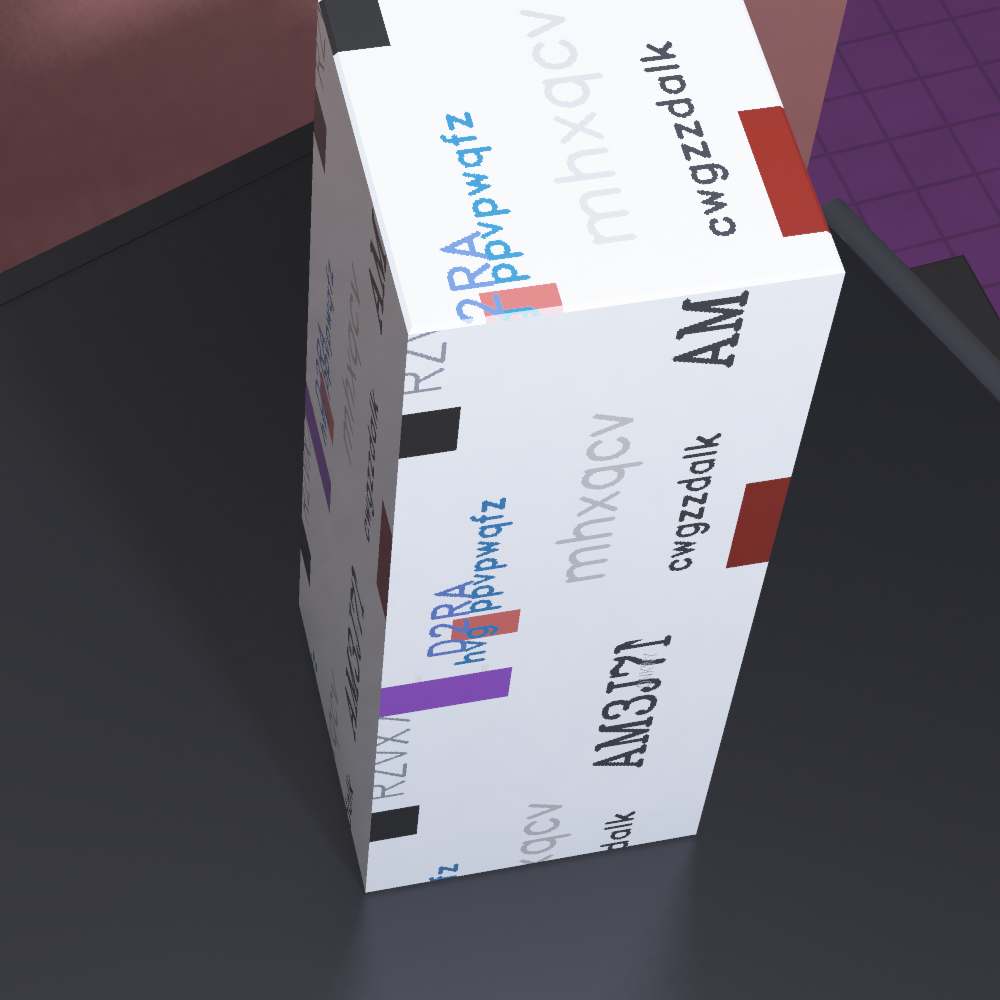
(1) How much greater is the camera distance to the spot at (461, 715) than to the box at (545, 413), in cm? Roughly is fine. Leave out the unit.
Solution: 8
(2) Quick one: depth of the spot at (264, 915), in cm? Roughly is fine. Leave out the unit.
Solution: 62
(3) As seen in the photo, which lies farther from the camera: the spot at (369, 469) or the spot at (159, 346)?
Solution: spot at (159, 346)
